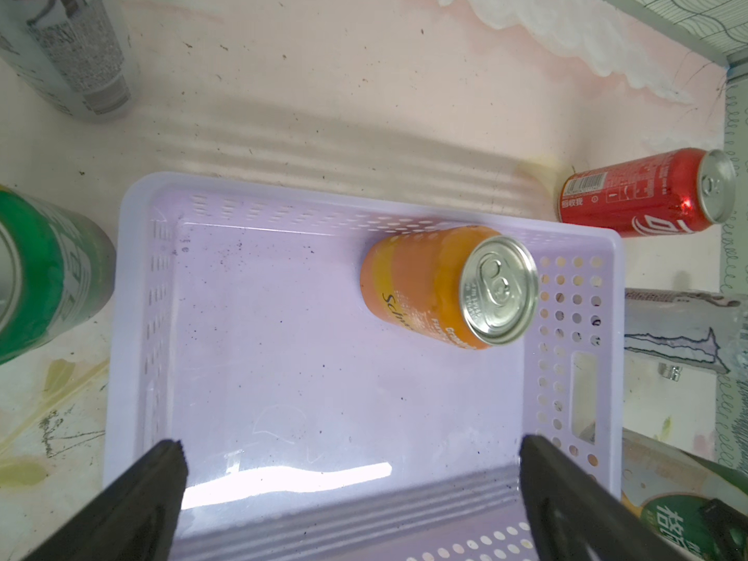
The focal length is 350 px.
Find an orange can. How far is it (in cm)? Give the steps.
Position in the image: (449, 284)
Edge pixels: (432, 337), (469, 226)
Span in pixels = sqrt((469 - 432)^2 + (337 - 226)^2) = 117 px
True span: about 6.1 cm
Distance = focal length * true span / span in pixels = 350 * 6.1 / 117 = 18.2 cm
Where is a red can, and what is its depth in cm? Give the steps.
Position in the image: (672, 192)
Edge pixels: (639, 159), (656, 234)
Span in pixels = sqrt((656 - 639)^2 + (234 - 159)^2) = 77 px
True span: about 6.1 cm
Distance = focal length * true span / span in pixels = 350 * 6.1 / 77 = 27.7 cm
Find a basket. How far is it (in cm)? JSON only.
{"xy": [349, 429], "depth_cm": 27.3}
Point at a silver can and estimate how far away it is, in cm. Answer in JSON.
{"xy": [727, 334], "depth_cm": 24.1}
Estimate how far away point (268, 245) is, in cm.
25.1
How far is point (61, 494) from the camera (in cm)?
20.6
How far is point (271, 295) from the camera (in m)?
0.252
